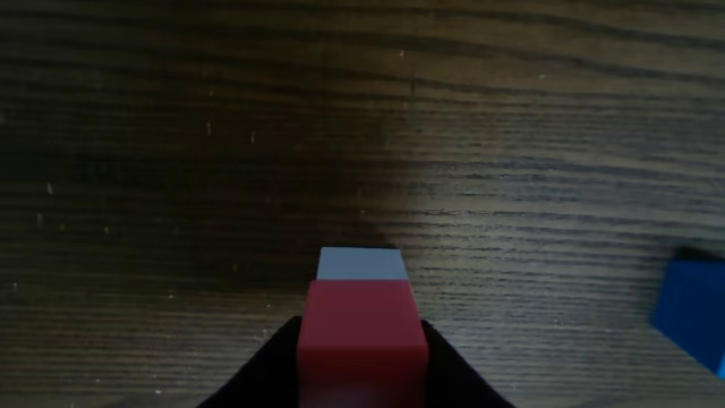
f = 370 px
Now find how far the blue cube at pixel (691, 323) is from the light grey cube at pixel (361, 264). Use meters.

Roughly 0.107 meters.

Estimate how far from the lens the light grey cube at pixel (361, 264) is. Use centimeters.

Roughly 11.0 centimeters.

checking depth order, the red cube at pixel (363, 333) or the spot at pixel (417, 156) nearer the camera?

The red cube at pixel (363, 333).

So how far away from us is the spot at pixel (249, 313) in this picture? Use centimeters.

Roughly 12.7 centimeters.

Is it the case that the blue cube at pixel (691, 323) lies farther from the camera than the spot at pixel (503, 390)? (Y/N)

N.

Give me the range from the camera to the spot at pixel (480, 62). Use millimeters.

Roughly 106 millimeters.

